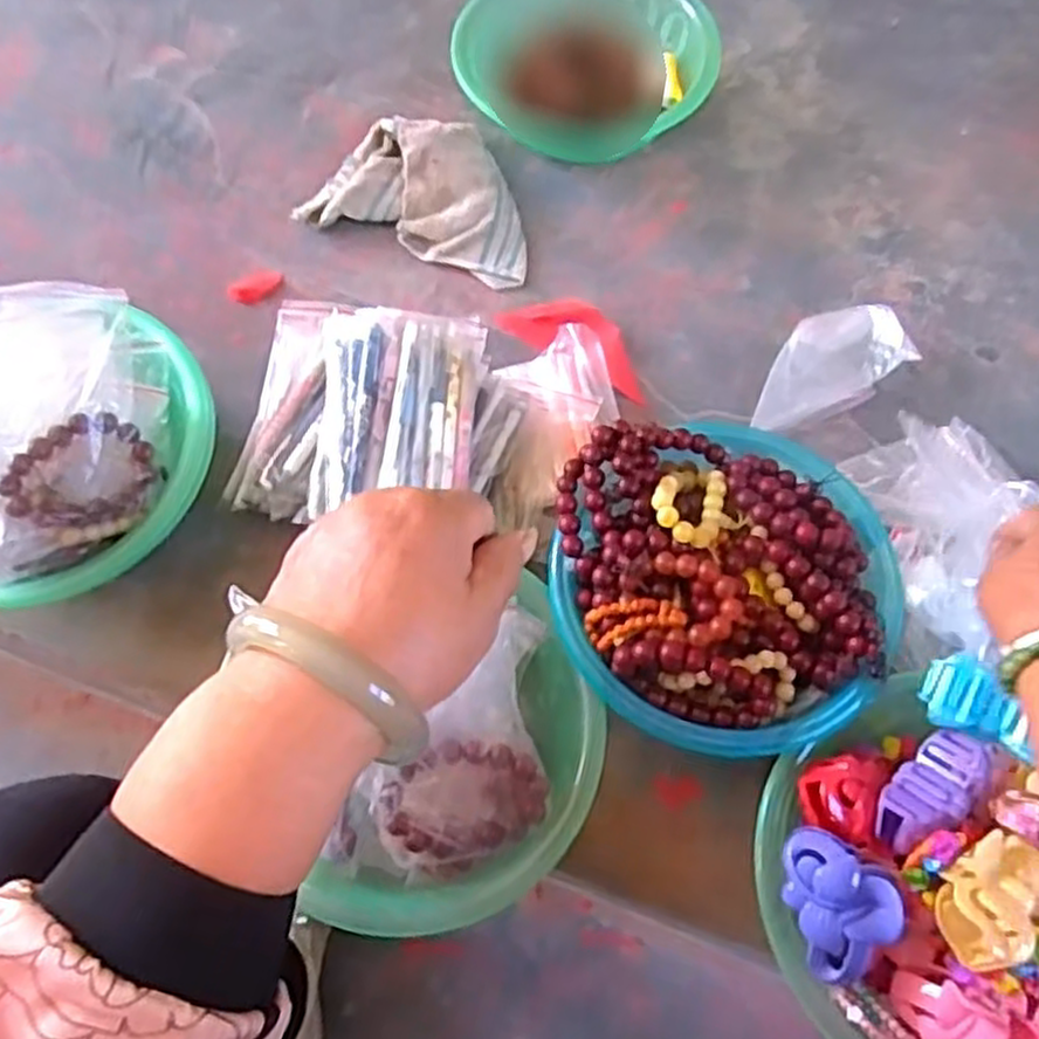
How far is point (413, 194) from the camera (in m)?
0.74
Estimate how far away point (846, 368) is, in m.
0.68
